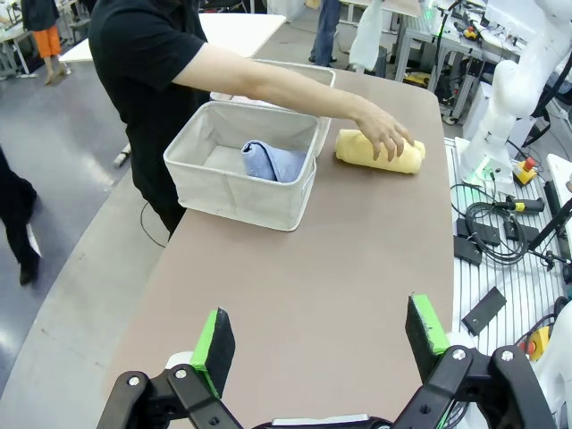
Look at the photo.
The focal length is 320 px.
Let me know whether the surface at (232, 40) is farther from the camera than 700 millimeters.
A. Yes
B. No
A
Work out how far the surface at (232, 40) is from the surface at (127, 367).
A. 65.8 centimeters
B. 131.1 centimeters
B
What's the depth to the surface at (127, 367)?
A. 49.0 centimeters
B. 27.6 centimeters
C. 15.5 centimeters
A
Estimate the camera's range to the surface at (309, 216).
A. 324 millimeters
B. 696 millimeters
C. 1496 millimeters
B
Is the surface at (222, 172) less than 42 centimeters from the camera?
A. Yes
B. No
B
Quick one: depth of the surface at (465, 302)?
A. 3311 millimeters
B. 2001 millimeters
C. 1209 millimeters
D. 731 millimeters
D
